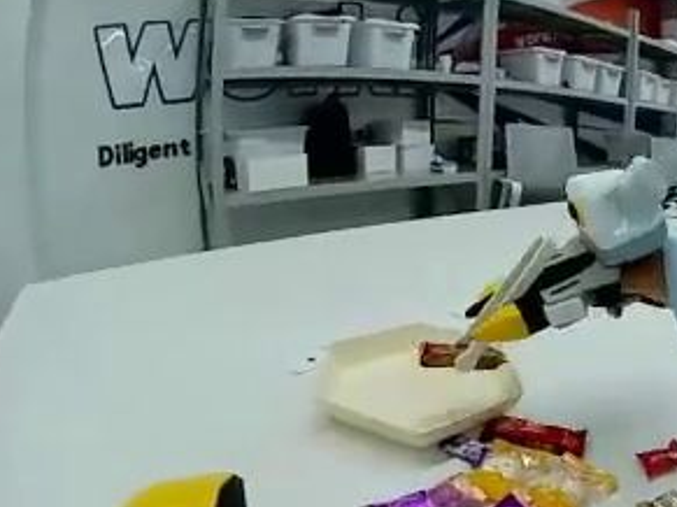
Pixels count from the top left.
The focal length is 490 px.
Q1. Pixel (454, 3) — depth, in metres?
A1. 2.936 metres

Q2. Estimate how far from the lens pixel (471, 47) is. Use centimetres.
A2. 320.3 centimetres

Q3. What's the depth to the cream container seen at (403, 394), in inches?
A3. 19.5 inches

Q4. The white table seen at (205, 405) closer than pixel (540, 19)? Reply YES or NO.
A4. YES

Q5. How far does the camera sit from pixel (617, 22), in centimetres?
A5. 385.1 centimetres

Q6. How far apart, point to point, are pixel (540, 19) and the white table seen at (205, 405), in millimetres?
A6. 3461 millimetres

